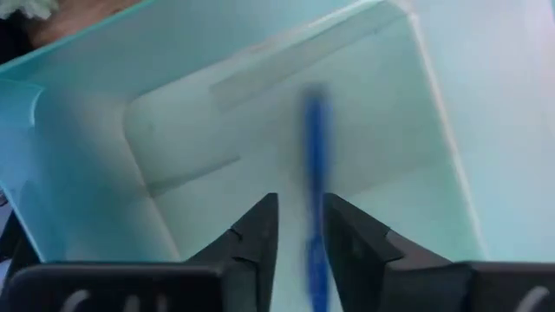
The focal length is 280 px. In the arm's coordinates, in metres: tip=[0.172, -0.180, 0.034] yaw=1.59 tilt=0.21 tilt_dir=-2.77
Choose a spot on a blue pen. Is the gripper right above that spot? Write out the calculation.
Blue pen: pixel (316, 165)
Spot straight below the gripper: (304, 177)
Gap right in the image: about 0.007 m
Gap up in the image: about 0.007 m
Image right, in the arm's axes = (cos(yaw), sin(yaw)) = (cos(1.59), sin(1.59)) = (-0.019, 1.000)
Image up, in the arm's axes = (-sin(yaw), cos(yaw)) = (-1.000, -0.019)
Move = gap right * image right + gap up * image up = 0.007 * (-0.019, 1.000) + 0.007 * (-1.000, -0.019) = (-0.007, 0.007) m
Target = tip + move = (0.172, -0.180) + (-0.007, 0.007) = (0.165, -0.173) m
Distance to move = sqrt((-0.007)^2 + 0.007^2) = 0.010 m
Lined up (within 0.02 m)? 0.010 < 0.02, so yes
